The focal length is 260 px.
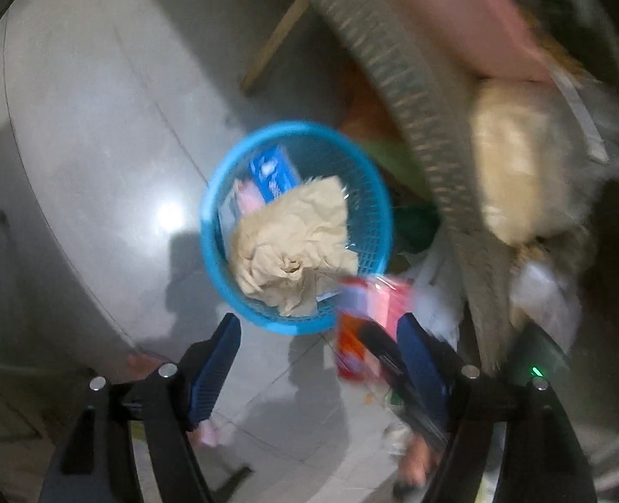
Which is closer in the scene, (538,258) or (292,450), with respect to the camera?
(538,258)

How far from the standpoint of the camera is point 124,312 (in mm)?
385

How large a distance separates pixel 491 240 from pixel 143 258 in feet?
1.705

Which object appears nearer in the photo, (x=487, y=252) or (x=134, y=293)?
(x=487, y=252)

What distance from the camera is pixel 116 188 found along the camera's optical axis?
14.26 inches

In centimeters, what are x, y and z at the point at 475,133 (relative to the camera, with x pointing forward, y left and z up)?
(20.5, -16.5, 11.9)

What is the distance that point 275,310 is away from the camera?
0.312m

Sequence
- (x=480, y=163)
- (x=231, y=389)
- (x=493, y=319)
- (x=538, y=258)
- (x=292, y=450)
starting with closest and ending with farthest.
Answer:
(x=480, y=163)
(x=538, y=258)
(x=493, y=319)
(x=231, y=389)
(x=292, y=450)

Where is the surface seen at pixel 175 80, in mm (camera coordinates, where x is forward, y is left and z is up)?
(381, 263, 332)

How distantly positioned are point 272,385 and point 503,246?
20.91 inches

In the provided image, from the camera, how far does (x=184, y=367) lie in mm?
78

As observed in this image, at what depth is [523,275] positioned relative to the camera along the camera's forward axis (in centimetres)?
23.9

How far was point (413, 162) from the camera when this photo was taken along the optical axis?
436 millimetres

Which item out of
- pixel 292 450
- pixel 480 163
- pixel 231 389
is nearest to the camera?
pixel 480 163

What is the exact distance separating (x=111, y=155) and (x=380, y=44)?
45.2 cm

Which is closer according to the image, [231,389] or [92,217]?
[92,217]

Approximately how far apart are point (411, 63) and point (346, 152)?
165 millimetres

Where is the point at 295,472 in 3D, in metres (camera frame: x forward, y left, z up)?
(0.595, 0.047, -0.676)

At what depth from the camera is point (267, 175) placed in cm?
31.5

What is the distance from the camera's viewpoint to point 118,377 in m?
0.373

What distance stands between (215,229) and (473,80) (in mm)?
333

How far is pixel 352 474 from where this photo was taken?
718 millimetres

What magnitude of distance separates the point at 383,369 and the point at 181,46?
631mm
